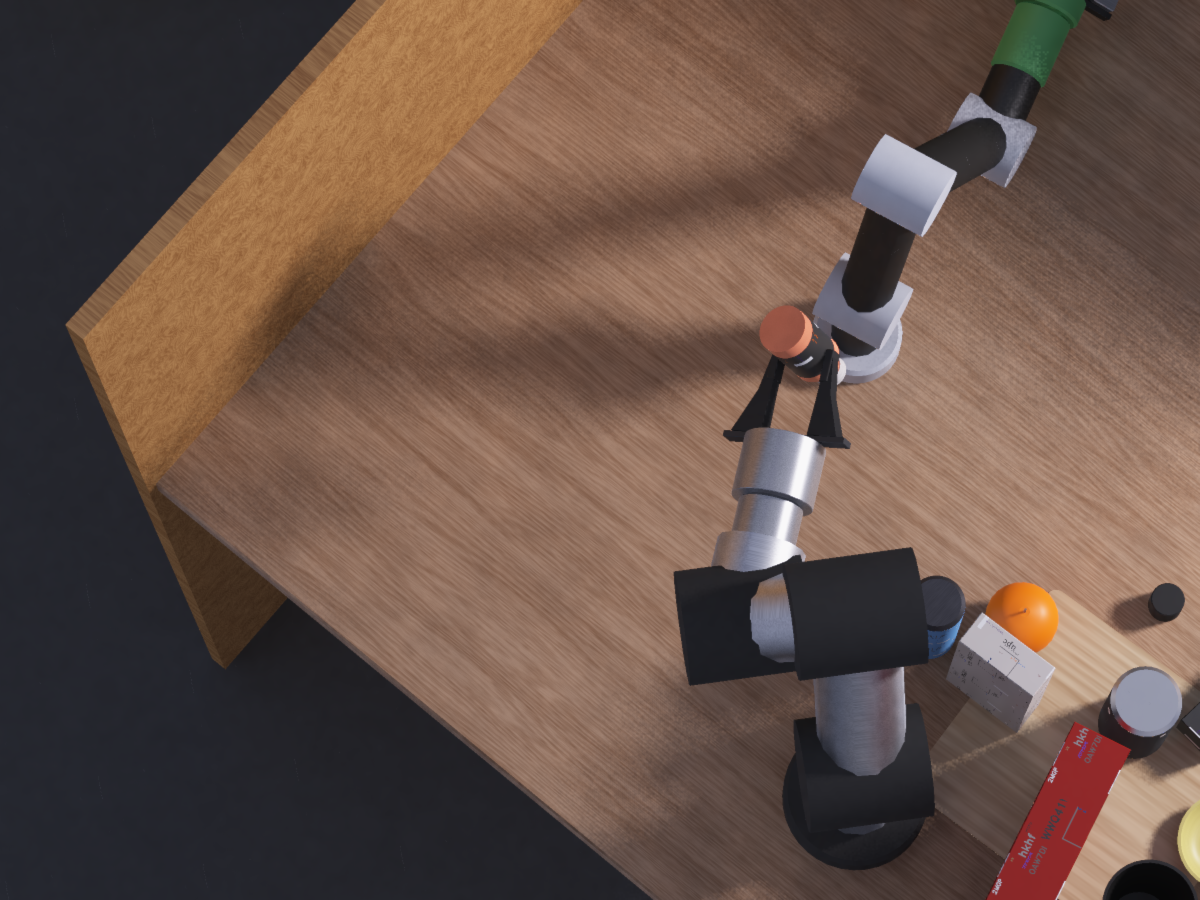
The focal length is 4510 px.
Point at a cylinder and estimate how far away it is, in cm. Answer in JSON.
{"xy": [1166, 602], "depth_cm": 427.0}
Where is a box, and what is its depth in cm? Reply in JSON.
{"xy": [999, 672], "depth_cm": 410.4}
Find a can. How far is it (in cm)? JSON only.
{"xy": [1141, 710], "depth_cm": 414.7}
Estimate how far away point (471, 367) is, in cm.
436.0
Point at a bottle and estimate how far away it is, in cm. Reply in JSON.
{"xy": [798, 343], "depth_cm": 404.0}
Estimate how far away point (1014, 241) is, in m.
4.388
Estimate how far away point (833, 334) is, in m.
4.312
